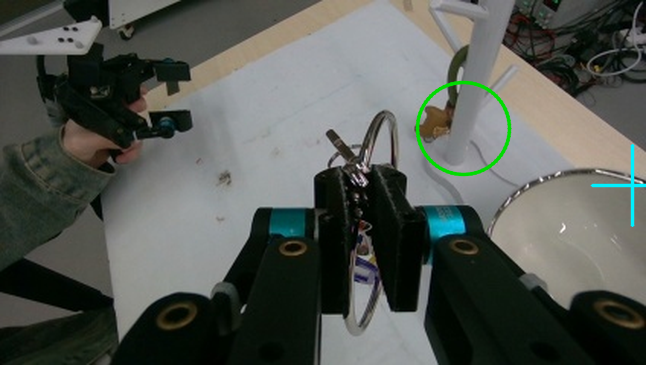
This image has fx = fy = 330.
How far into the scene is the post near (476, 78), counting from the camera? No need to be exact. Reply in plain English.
The post near (476, 78) lies at roughly 24 cm from the camera.
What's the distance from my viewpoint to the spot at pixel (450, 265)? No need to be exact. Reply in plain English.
Looking through the camera, the spot at pixel (450, 265) is about 6 cm away.
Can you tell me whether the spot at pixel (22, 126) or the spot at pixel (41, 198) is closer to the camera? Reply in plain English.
Of the spot at pixel (22, 126) and the spot at pixel (41, 198), the one in front from the camera's view is the spot at pixel (41, 198).
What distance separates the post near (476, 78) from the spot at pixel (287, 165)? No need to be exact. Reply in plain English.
Straight-line distance, the post near (476, 78) to the spot at pixel (287, 165): 24 cm.
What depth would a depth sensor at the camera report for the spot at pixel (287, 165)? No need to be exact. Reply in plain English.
Along the camera's viewing axis, the spot at pixel (287, 165) is 41 cm out.
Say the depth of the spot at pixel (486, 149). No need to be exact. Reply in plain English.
As far as I can tell, the spot at pixel (486, 149) is 37 cm from the camera.
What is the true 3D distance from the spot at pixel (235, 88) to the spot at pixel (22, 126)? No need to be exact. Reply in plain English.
The actual distance between the spot at pixel (235, 88) and the spot at pixel (22, 126) is close to 182 cm.
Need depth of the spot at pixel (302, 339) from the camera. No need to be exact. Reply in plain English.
The spot at pixel (302, 339) sits 5 cm from the camera.
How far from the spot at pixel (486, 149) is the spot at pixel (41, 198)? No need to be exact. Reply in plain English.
The spot at pixel (486, 149) lies at a distance from the spot at pixel (41, 198) of about 49 cm.
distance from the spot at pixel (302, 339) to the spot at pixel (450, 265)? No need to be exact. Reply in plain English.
Taking depth into account, the spot at pixel (302, 339) and the spot at pixel (450, 265) are 3 cm apart.
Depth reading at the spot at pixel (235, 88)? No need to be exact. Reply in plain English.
The depth of the spot at pixel (235, 88) is 49 cm.
